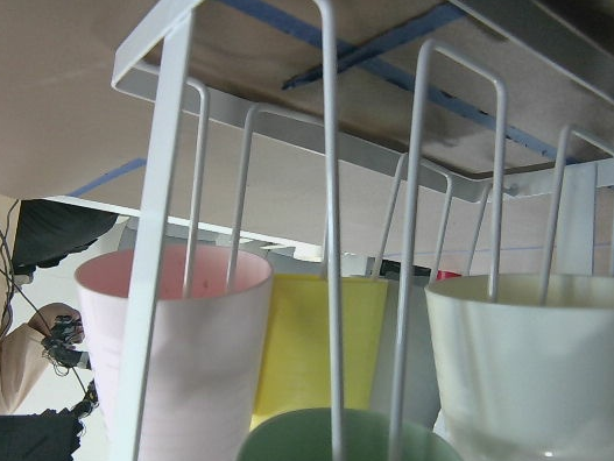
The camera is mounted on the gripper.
Quick sanity check: point (183, 264) more than 0.1 m out from the camera? Answer: yes
Is point (543, 184) or point (394, 20) the nearer one? Answer: point (394, 20)
Tell me how far into the scene point (0, 72) sits, measured from the camera. Report lengths in m. Answer: 0.242
Estimate the true distance between point (183, 264) and point (323, 366). Report lengths in m. Answer: 0.078
Has point (323, 366) got more than 0.1 m of space between it and the camera? Answer: yes
What depth does the camera see point (318, 71) at in m? Answer: 0.213
What's the straight distance from point (218, 460) over to point (394, 20) in m? Answer: 0.172
How far away from the viewer does point (218, 460) sit in m? Answer: 0.208
